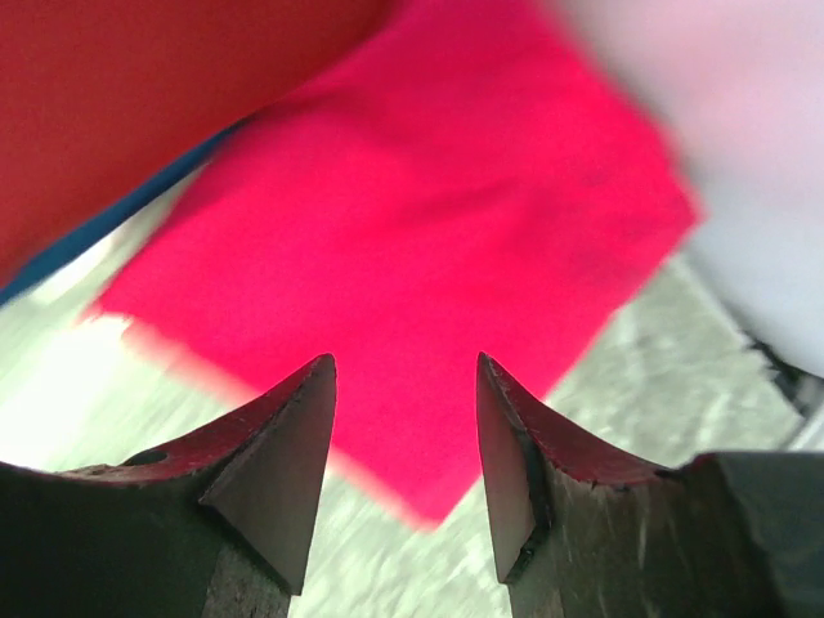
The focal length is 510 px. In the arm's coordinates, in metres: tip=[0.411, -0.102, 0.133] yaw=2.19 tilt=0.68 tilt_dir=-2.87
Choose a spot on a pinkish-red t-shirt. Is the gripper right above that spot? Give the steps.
Pinkish-red t-shirt: pixel (425, 219)
Where the gripper would land: (359, 298)
Gap right in the picture ≈ 0.034 m
Gap up in the picture ≈ 0.036 m
Picture right, in the arm's axes = (cos(yaw), sin(yaw)) = (cos(2.19), sin(2.19)) = (-0.580, 0.814)
Picture up, in the arm's axes = (-sin(yaw), cos(yaw)) = (-0.814, -0.580)
Move = gap right * picture right + gap up * picture up = 0.034 * (-0.580, 0.814) + 0.036 * (-0.814, -0.580) = (-0.049, 0.007) m
New position = tip + move = (0.411, -0.102) + (-0.049, 0.007) = (0.362, -0.095) m
Length of the move = sqrt((-0.049)^2 + 0.007^2) = 0.049 m
Lined up (within 0.02 m)? 0.049 >= 0.02, so no
